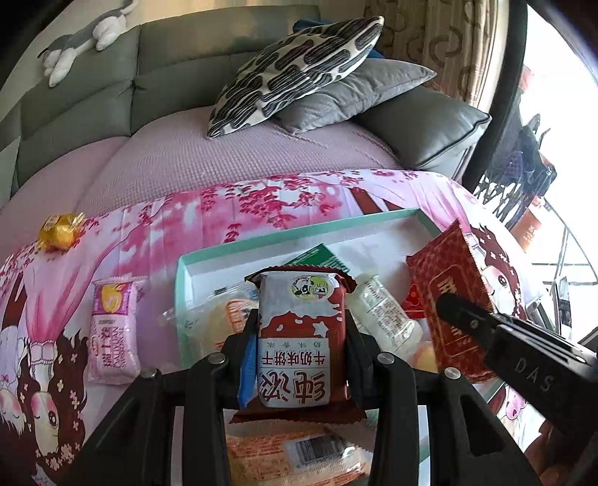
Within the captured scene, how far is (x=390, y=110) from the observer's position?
0.44 m

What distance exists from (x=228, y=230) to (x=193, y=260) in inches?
2.60

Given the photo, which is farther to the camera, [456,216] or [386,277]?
[456,216]

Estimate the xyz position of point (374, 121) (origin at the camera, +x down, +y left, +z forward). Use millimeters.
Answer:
(-335, -189, 473)

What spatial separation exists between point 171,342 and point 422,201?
389mm

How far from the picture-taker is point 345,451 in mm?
102

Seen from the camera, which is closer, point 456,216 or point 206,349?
point 206,349

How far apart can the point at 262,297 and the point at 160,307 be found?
0.478 ft

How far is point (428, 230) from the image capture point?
0.856ft

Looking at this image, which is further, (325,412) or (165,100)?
(165,100)

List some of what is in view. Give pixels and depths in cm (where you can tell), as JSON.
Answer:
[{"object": "gold-wrapped sweet", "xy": [60, 234]}, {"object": "orange-wrapped snack", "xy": [292, 456]}, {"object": "plush toy", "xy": [82, 37]}, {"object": "teal-rimmed tray", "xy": [262, 243], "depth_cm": 22.0}, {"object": "patterned cushion", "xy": [295, 71], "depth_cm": 32.3}, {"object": "lilac-covered sofa seat", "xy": [224, 157], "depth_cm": 36.0}]

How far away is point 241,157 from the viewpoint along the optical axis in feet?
1.19

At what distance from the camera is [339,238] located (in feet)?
0.82

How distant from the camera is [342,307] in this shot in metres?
0.10

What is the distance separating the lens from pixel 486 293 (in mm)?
107

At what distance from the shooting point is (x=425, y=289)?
155 millimetres

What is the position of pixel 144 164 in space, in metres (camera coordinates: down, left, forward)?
(-0.183, 0.303, 0.352)

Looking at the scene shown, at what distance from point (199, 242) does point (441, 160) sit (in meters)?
0.53
